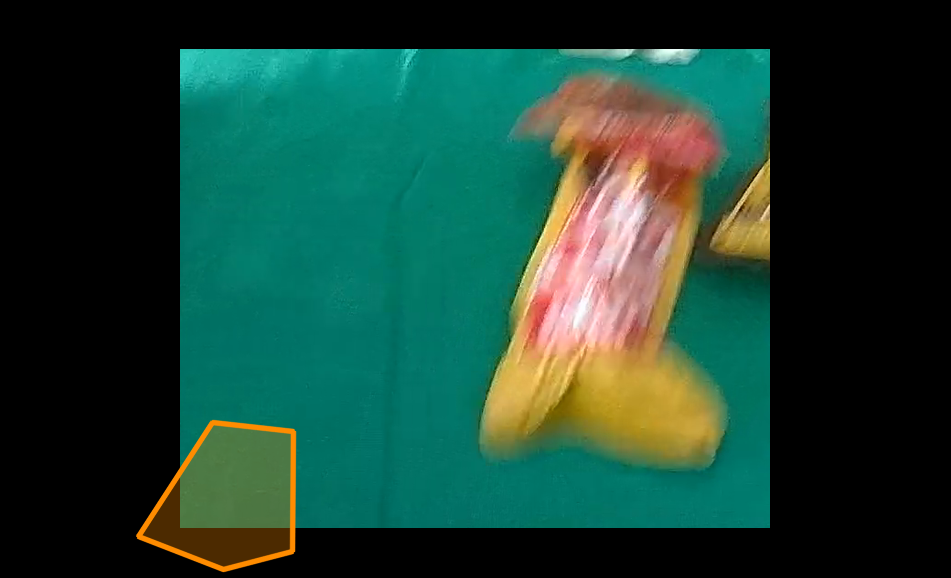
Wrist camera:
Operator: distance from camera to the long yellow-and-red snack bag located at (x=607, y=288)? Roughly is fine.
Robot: 0.16 m
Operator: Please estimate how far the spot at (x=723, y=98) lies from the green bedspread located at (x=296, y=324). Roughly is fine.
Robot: 0.25 m
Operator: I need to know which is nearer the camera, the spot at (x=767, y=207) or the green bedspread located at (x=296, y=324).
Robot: the green bedspread located at (x=296, y=324)
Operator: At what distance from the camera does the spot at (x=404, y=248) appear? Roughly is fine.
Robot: 0.20 m
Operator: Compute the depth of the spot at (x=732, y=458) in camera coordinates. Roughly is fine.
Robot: 0.14 m
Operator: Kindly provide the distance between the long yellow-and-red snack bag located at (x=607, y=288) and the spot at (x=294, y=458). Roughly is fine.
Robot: 0.10 m
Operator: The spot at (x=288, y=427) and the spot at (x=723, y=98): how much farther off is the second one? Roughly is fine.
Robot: 0.13 m
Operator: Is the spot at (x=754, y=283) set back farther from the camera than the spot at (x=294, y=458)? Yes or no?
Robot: yes
